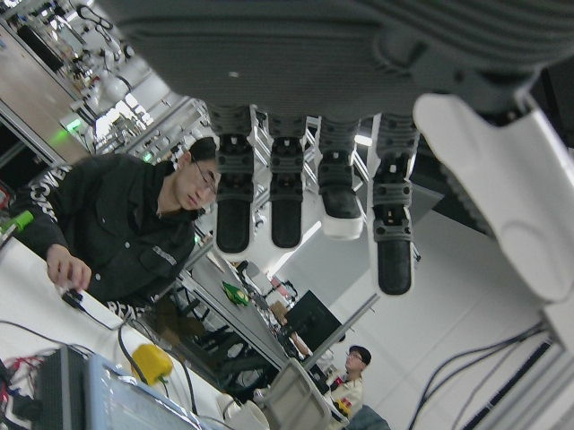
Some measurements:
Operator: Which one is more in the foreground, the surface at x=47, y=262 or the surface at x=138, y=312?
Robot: the surface at x=47, y=262
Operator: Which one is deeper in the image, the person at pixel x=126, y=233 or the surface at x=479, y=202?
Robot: the person at pixel x=126, y=233
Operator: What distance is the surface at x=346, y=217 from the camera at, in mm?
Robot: 202 mm
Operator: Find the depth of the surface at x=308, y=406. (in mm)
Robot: 2079 mm
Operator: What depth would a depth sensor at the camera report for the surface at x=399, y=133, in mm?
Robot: 177 mm
